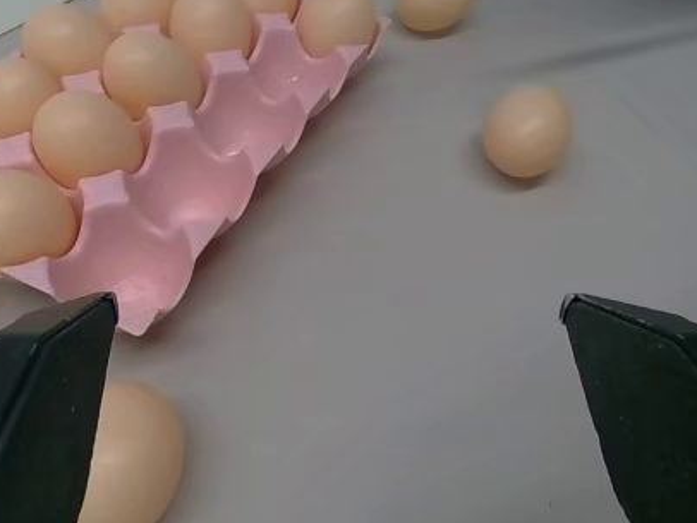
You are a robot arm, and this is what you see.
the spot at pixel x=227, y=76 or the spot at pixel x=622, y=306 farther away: The spot at pixel x=227, y=76.
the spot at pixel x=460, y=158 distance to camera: 321 millimetres.
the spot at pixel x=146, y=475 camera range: 177 millimetres.
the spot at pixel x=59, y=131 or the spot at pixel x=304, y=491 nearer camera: The spot at pixel x=304, y=491.
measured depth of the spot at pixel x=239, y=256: 269 millimetres.
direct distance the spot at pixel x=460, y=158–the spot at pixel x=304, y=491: 177 millimetres.
